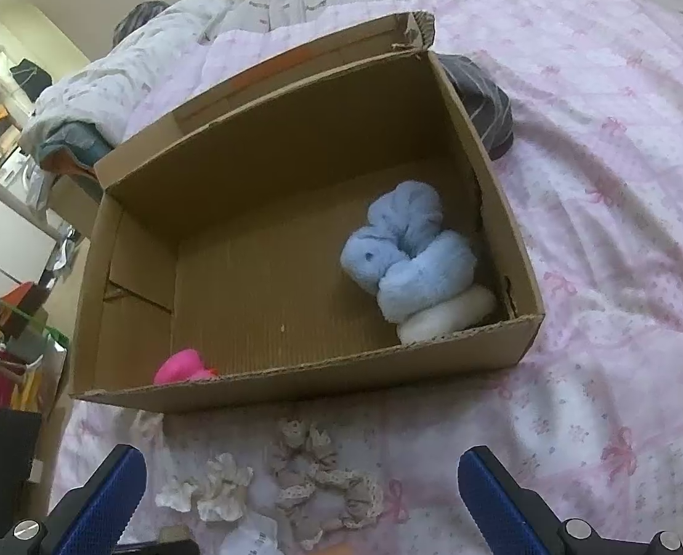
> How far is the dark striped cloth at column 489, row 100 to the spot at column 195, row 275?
0.304 m
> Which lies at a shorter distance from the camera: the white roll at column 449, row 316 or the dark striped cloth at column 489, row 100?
the white roll
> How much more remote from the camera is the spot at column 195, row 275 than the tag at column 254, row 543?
0.158 m
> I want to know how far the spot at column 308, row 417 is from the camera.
0.225 m
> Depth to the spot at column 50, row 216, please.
2.207 m
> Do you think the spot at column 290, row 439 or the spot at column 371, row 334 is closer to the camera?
the spot at column 290, row 439
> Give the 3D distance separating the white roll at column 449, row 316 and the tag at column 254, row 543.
0.178 m
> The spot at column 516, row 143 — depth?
0.309 m
